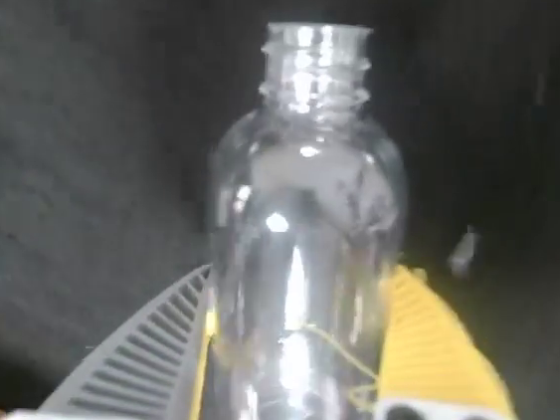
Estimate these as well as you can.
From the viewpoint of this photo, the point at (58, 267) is 13.7cm away.
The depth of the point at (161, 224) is 13.1cm.
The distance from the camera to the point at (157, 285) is 14.1cm.
